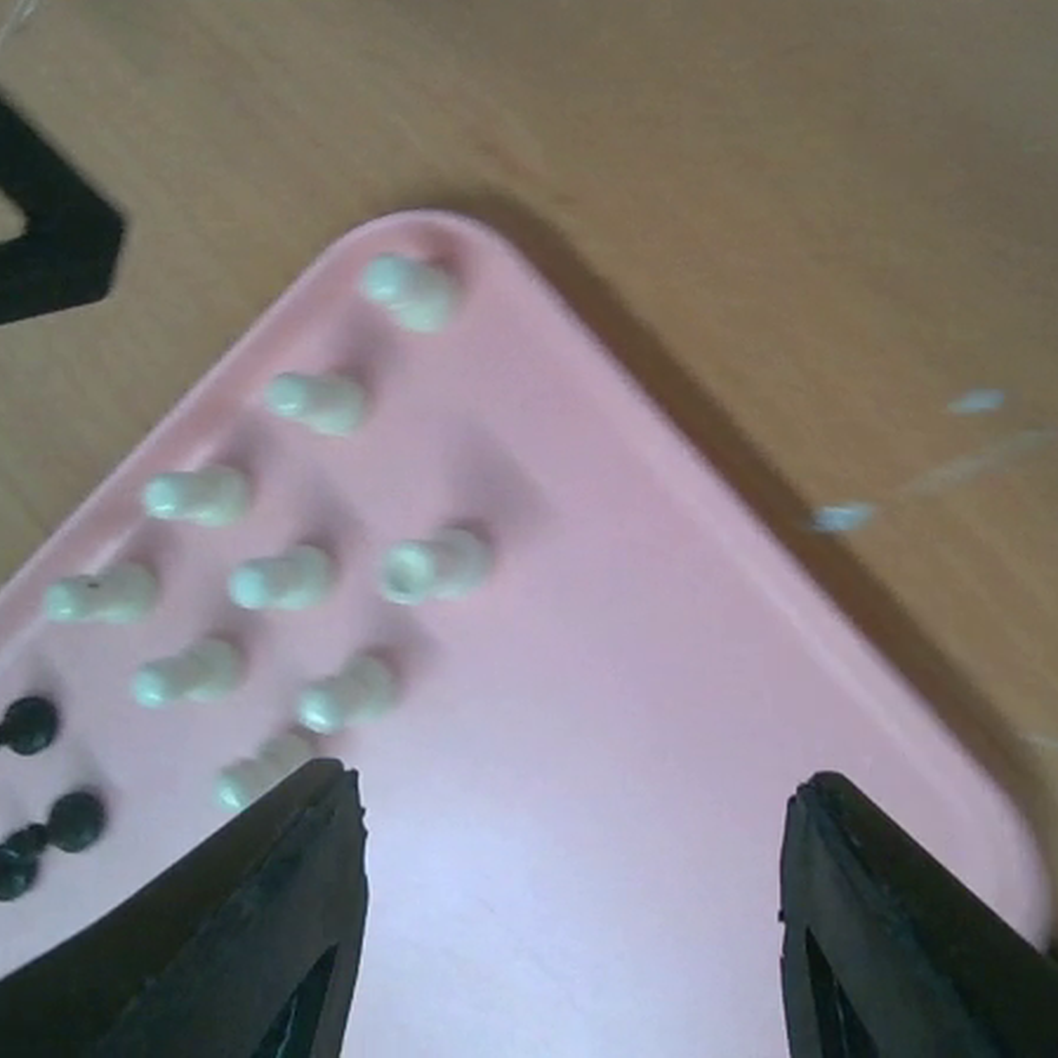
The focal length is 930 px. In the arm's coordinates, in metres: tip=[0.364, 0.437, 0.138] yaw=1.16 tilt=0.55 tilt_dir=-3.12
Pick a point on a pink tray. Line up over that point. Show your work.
Pink tray: pixel (604, 734)
Spot straight below the gripper: (713, 663)
Gap right in the picture ≈ -0.025 m
Gap up in the picture ≈ -0.018 m
Picture right, in the arm's axes = (cos(yaw), sin(yaw)) = (cos(1.16), sin(1.16)) = (0.399, 0.917)
Picture up, in the arm's axes = (-sin(yaw), cos(yaw)) = (-0.917, 0.399)
Move = gap right × picture right + gap up × picture up = -0.025 × (0.399, 0.917) + (-0.018) × (-0.917, 0.399) = (0.007, -0.030) m
Goal = tip + move = (0.364, 0.437) + (0.007, -0.030) = (0.371, 0.407) m
Length of the move = √(0.007² + (-0.030)²) = 0.031 m
Lined up to begin with (within 0.02 m)? 0.031 ≥ 0.02, so no
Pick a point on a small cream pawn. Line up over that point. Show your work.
Small cream pawn: pixel (210, 498)
Spot straight below the gripper: (713, 663)
Gap right in the picture ≈ -0.120 m
Gap up in the picture ≈ 0.036 m
Picture right, in the arm's axes = (cos(yaw), sin(yaw)) = (cos(1.16), sin(1.16)) = (0.399, 0.917)
Picture up, in the arm's axes = (-sin(yaw), cos(yaw)) = (-0.917, 0.399)
Move = gap right × picture right + gap up × picture up = -0.120 × (0.399, 0.917) + 0.036 × (-0.917, 0.399) = (-0.081, -0.096) m
Goal = tip + move = (0.364, 0.437) + (-0.081, -0.096) = (0.283, 0.341) m
Length of the move = √((-0.081)² + (-0.096)²) = 0.126 m
Lined up to begin with (within 0.02 m)? 0.126 ≥ 0.02, so no
